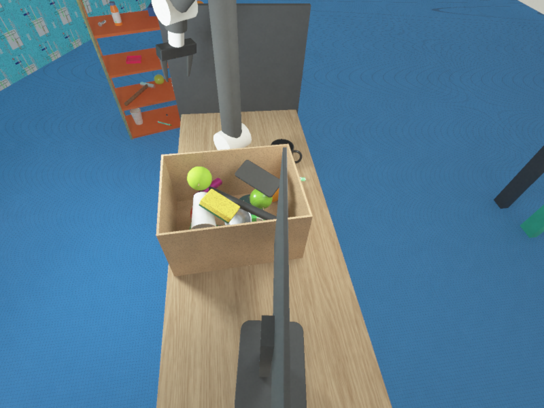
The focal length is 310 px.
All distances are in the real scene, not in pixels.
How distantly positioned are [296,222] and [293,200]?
186 mm

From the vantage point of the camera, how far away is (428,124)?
8.438 ft

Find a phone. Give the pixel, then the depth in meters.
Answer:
[258,178], 0.953 meters

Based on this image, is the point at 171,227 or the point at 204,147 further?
the point at 204,147

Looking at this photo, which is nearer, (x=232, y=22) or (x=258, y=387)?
(x=258, y=387)

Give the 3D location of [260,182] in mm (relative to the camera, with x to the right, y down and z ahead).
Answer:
(-37, -66, 948)

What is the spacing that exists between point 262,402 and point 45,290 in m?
1.370

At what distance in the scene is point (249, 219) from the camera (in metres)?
0.959

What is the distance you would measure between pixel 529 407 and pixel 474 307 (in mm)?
431

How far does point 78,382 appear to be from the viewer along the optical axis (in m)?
1.285

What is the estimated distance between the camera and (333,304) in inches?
34.97

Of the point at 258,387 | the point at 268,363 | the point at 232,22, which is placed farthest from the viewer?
the point at 232,22

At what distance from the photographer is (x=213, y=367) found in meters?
0.772

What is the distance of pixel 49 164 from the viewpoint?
2.090m

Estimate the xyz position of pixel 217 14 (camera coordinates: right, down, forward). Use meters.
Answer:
(-0.137, -0.475, 0.769)

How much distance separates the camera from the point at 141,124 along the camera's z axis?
7.822ft

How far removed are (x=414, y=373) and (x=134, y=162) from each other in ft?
6.735

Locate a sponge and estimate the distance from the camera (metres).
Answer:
(219,206), 0.859 metres

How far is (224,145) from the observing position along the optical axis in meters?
1.074
